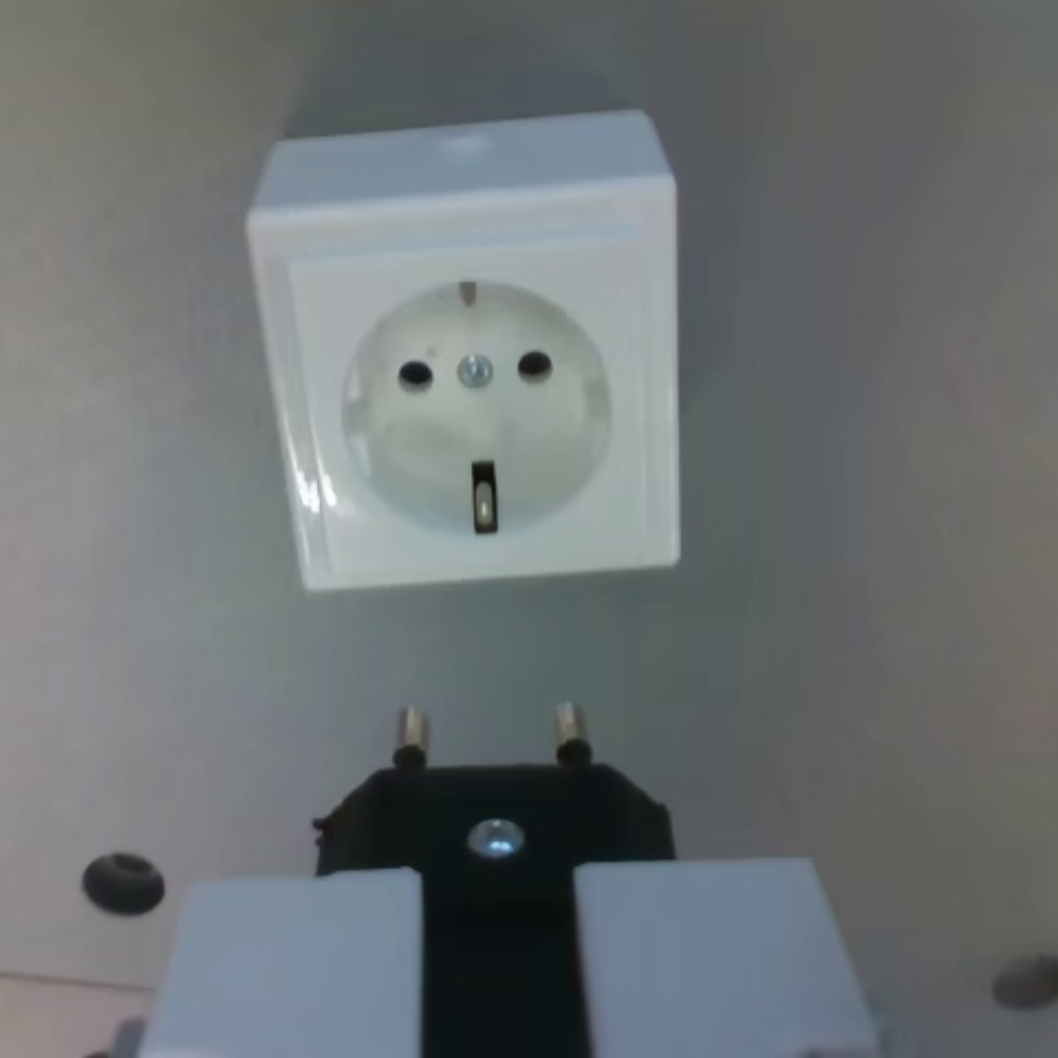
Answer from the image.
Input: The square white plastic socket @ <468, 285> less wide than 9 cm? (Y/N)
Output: Y
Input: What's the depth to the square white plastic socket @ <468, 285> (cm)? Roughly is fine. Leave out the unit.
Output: 19
